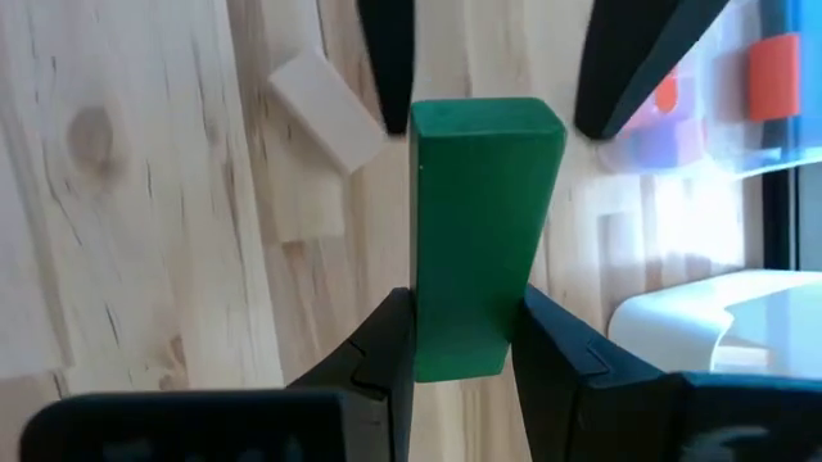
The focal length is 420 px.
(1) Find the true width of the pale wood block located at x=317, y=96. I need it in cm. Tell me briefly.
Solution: Around 3.1 cm, I'd say.
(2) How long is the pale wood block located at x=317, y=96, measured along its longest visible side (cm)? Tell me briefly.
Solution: Around 6.4 cm, longest side.
